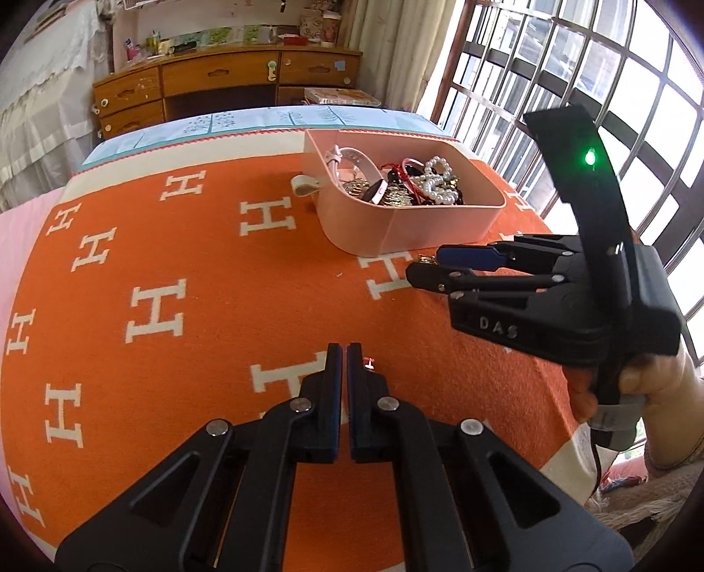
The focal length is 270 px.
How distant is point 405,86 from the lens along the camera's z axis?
67.7cm

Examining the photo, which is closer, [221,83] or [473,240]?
[473,240]

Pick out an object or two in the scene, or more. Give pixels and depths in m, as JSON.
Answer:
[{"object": "orange blanket", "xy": [211, 273], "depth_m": 0.173}, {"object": "wooden desk", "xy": [219, 83], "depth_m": 0.795}]

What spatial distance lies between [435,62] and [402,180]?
2.125 ft

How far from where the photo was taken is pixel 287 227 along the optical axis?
21.1cm

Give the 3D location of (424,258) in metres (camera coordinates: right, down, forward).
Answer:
(0.063, -0.014, 0.208)

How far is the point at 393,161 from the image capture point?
284mm

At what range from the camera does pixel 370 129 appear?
375mm

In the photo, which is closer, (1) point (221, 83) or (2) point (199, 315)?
(2) point (199, 315)

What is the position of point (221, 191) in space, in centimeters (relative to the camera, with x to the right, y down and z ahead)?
(-11.6, -8.0, 22.8)

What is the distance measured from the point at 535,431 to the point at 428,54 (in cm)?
87.5

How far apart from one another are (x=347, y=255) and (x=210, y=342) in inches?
4.50

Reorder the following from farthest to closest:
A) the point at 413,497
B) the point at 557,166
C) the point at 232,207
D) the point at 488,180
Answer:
the point at 488,180 → the point at 232,207 → the point at 557,166 → the point at 413,497

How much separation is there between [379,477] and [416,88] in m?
0.887

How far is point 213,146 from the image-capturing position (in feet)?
0.931

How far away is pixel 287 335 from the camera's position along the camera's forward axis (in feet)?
0.511

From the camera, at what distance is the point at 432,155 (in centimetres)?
28.9

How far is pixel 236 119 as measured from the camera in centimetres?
35.2
